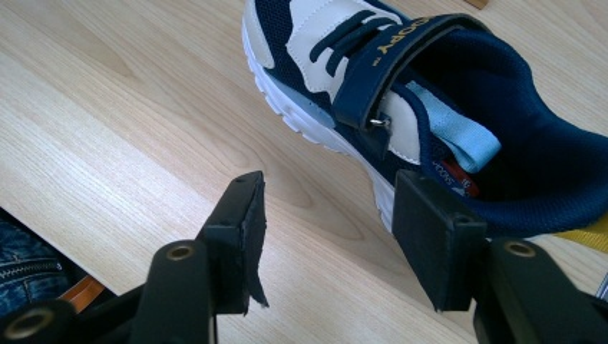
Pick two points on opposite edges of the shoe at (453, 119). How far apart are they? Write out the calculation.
Physical span ≈ 15.5 cm
Edges: (274, 109), (574, 126)
Apparent span = sqrt((574 - 274)^2 + (126 - 109)^2) = 300 px
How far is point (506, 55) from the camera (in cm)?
12.4
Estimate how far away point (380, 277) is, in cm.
20.0
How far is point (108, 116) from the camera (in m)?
0.214
